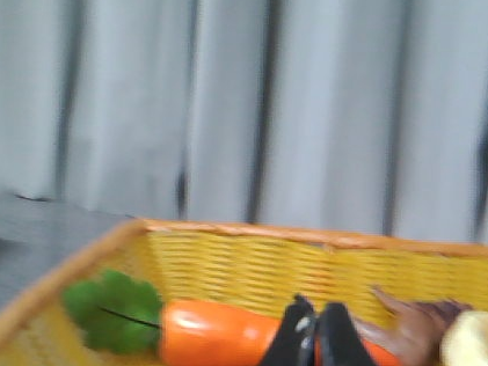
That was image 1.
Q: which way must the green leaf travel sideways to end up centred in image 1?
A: Right
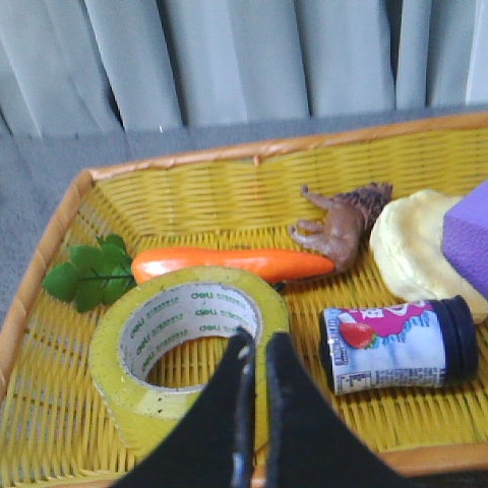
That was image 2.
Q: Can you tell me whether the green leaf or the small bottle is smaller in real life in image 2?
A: The green leaf
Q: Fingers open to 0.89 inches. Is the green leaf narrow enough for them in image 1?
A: No
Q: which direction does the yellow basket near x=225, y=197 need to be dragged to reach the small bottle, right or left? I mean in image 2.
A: Right
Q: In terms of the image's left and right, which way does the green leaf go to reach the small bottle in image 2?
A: Right
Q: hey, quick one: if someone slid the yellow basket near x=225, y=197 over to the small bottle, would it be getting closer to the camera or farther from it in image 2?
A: Closer
